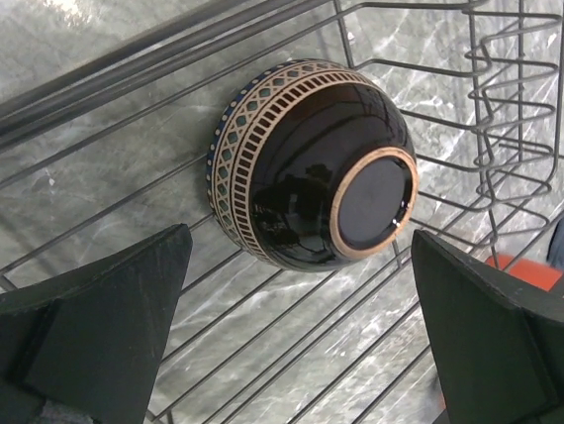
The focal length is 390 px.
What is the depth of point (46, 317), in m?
0.07
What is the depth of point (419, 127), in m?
0.30
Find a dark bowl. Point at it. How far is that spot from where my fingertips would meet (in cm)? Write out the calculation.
Where the fingertips would meet: at (299, 236), depth: about 14.9 cm
Dark bowl: at (313, 174), depth: about 15.8 cm
Ahead = object depth - fingertip depth = 15.8 - 14.9 = 0.9 cm
Right of the fingertips: about 0.5 cm
Down from the fingertips: about -2.4 cm
Straight-line distance = sqrt(ahead^2 + right^2 + down^2) = sqrt(0.9^2 + 0.5^2 + (-2.4)^2) = 2.6 cm
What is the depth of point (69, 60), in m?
0.16
